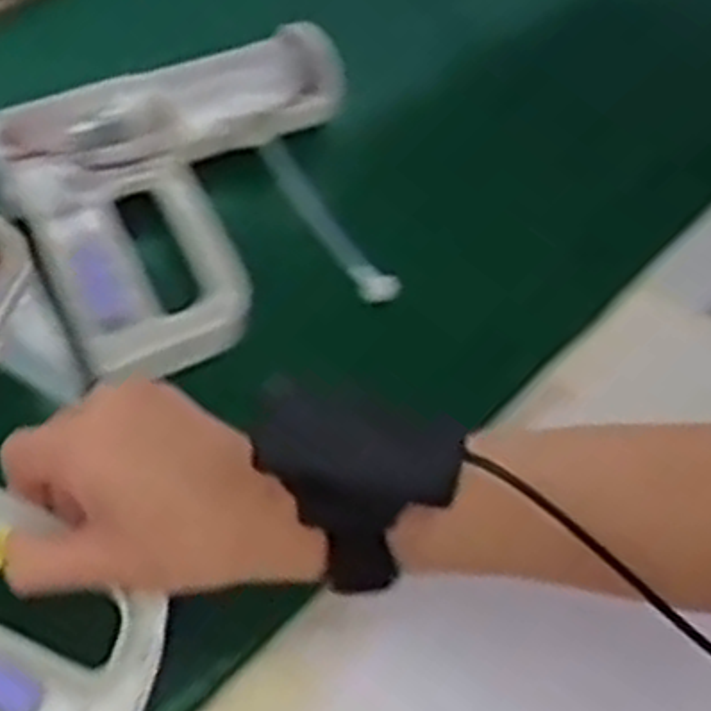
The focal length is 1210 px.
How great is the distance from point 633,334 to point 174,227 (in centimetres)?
23.5

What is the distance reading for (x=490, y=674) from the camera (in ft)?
1.561

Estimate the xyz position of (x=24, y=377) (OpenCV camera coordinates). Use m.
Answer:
(-0.145, 0.010, 0.525)

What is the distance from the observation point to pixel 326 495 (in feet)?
1.418

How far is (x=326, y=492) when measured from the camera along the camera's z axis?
43.0 cm

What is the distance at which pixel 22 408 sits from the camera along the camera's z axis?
1.724ft

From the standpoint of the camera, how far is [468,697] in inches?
18.69

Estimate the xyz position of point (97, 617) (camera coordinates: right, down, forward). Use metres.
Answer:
(-0.099, 0.099, 0.473)

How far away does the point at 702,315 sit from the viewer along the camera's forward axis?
63.6cm

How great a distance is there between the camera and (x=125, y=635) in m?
0.473

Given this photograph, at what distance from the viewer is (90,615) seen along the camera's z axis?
47.2cm

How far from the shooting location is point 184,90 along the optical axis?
681 mm

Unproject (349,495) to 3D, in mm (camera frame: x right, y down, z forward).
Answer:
(-4, 47, 430)
